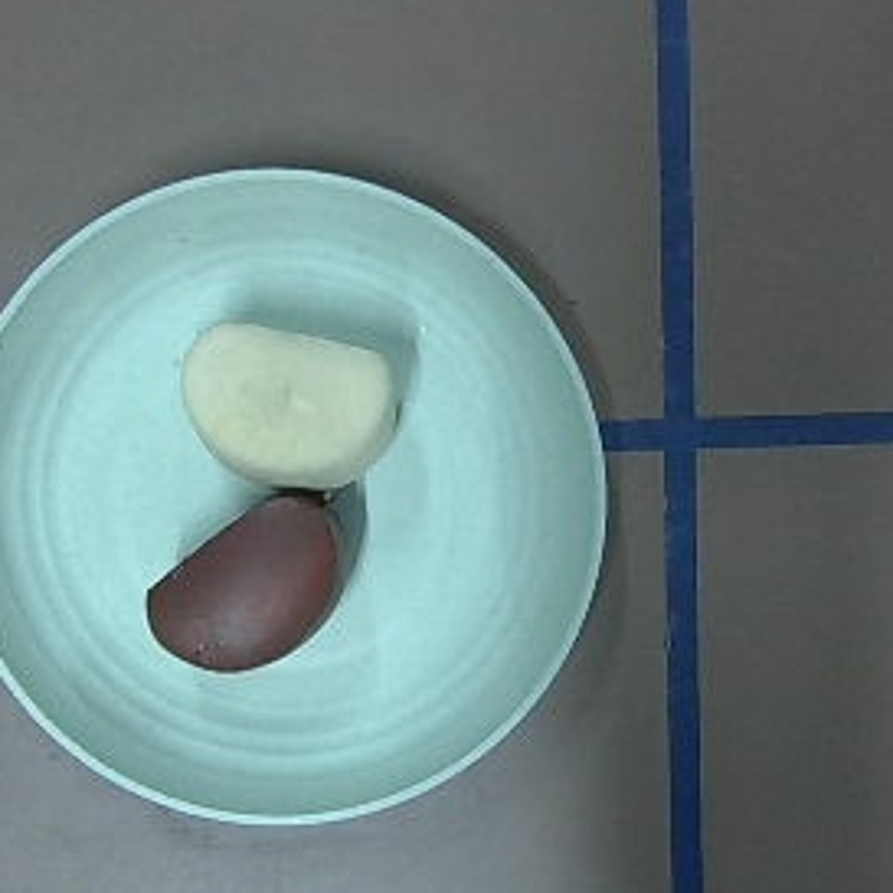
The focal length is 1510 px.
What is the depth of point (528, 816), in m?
0.49
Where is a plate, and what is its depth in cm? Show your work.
Pixel: (86, 489)
Edges: (276, 171), (276, 822)
Span in the image = 822 - 171 = 651 px
Actual span ≈ 20.0 cm
Depth = focal length × actual span / span in the image = 1510 × 20.0 / 651 = 46.4 cm
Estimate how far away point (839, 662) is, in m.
0.49
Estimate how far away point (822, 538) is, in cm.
48.5
